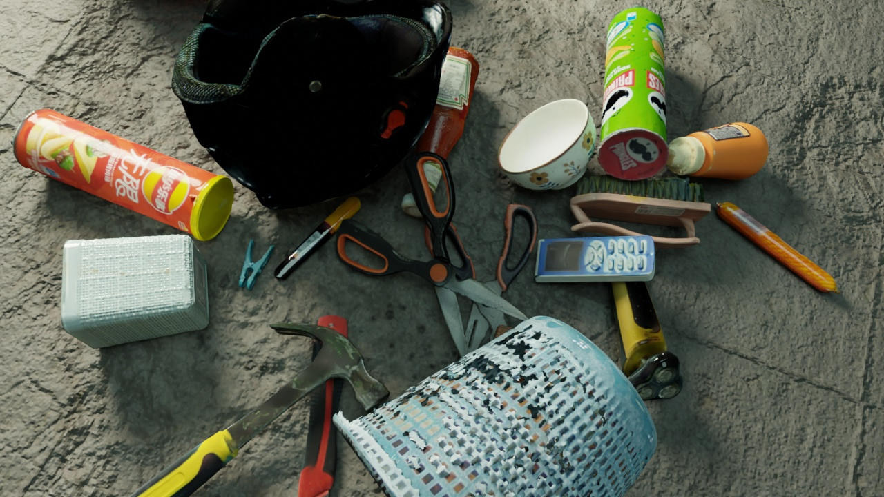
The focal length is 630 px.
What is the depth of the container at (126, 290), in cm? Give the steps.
Edge pixels: (61, 292), (208, 293)
Actual size parallel to the image plane: about 14.3 cm
Size in pixels = sqrt((208 - 61)^2 + (293 - 292)^2) = 147 px
Distance from the camera = focal length * actual size / size in pixels = 630 * 14.3 / 147 = 61.3 cm
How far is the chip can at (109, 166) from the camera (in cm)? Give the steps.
Edge pixels: (15, 133), (230, 214)
Actual size parallel to the image plane: about 24.3 cm
Size in pixels = sqrt((230 - 15)^2 + (214 - 133)^2) = 230 px
Distance from the camera = focal length * actual size / size in pixels = 630 * 24.3 / 230 = 66.6 cm
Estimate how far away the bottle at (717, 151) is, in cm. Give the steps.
Edge pixels: (668, 151), (768, 151)
Actual size parallel to the image plane: about 11.3 cm
Size in pixels = 768 - 668 = 100 px
Distance from the camera = focal length * actual size / size in pixels = 630 * 11.3 / 100 = 71.2 cm
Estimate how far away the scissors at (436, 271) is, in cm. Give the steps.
Edge pixels: (407, 159), (499, 335)
Actual size parallel to the image plane: about 20.5 cm
Size in pixels = sqrt((499 - 407)^2 + (335 - 159)^2) = 199 px
Distance from the camera = focal length * actual size / size in pixels = 630 * 20.5 / 199 = 64.9 cm
